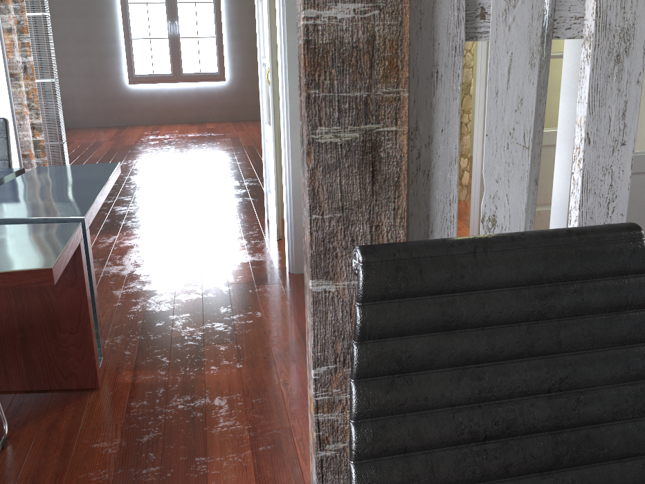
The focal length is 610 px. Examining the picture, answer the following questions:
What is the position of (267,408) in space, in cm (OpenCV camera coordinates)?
(-20, 61, 226)

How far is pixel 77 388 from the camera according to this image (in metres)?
2.41

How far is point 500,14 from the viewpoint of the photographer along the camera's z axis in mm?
1058

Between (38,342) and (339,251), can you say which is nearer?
(339,251)

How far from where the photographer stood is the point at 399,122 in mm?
1036

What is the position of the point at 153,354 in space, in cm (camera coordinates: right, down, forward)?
(-73, 48, 267)

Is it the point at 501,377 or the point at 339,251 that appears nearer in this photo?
the point at 501,377

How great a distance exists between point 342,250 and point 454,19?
17.5 inches

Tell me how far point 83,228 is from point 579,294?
1.97m

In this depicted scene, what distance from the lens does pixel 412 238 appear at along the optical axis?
115cm

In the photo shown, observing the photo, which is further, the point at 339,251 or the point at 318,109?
the point at 339,251

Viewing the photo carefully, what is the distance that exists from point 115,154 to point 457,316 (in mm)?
7387

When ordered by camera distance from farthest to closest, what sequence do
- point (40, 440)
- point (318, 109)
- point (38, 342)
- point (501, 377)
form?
1. point (38, 342)
2. point (40, 440)
3. point (318, 109)
4. point (501, 377)

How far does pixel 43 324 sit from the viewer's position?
2318 millimetres

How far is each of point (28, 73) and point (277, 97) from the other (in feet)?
5.34

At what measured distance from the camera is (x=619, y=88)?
1.15 m

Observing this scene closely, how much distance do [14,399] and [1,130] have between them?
5.49ft

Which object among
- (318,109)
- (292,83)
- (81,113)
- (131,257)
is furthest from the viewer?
(81,113)

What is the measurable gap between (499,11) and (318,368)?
2.36 feet

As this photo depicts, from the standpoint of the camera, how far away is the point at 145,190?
222 inches

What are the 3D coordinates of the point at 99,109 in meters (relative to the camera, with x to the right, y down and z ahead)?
(-3.71, -2.21, 10.07)

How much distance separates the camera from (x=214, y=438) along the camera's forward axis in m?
2.10

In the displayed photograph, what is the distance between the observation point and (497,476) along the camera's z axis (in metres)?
0.84
